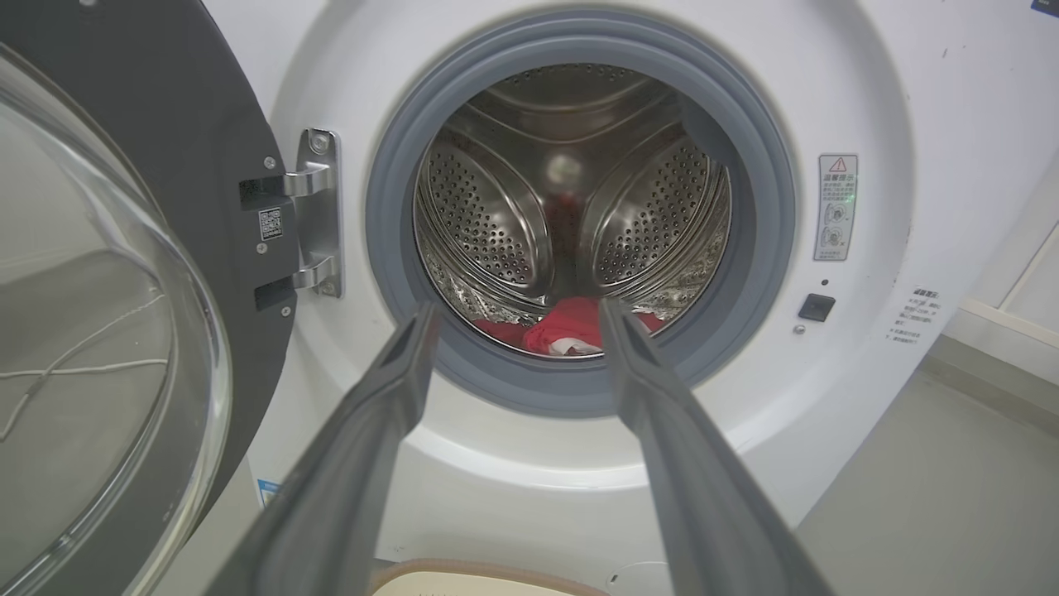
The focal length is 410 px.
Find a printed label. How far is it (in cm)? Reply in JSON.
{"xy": [836, 164], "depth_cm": 28.5}
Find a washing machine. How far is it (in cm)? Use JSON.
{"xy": [751, 166], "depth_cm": 29.1}
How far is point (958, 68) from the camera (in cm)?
23.7
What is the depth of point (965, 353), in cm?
128.2
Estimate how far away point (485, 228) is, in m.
0.74
